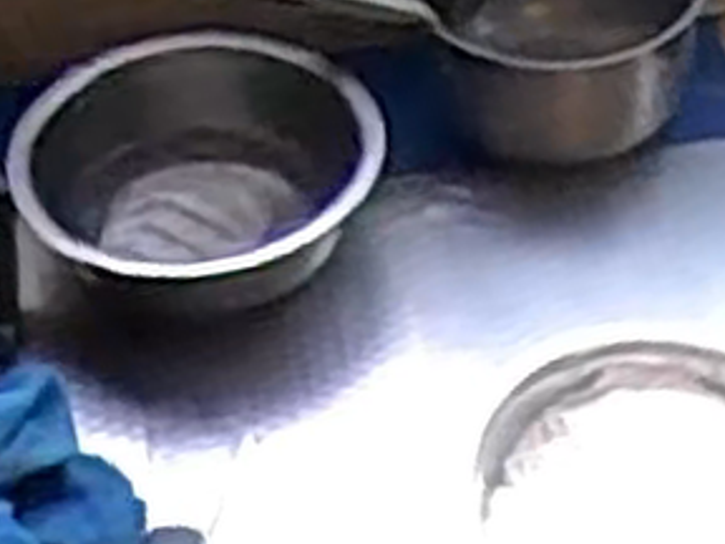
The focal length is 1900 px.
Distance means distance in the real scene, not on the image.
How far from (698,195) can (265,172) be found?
9.32 inches

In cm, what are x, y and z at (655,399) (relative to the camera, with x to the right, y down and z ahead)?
(13.2, 5.8, 85.2)

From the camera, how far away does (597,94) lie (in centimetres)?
102.1

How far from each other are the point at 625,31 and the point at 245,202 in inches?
10.52

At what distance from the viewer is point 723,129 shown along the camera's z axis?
3.422 feet

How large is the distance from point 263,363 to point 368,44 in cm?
17.7

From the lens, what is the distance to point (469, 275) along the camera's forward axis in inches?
39.26

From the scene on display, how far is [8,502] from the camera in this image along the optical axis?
0.832 m

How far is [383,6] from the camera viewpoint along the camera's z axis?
0.992 m

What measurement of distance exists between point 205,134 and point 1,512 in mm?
271

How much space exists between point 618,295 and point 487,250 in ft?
0.255

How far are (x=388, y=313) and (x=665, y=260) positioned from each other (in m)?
0.158

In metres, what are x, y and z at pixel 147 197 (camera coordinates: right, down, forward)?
(-0.112, -0.039, 1.001)

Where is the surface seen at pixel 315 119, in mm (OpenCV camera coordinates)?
(-25, -82, 1027)

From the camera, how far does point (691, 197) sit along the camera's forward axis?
1.033 metres

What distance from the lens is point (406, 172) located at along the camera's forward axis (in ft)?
3.327

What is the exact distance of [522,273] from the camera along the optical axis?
1.004 metres

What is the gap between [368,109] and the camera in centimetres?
95.8
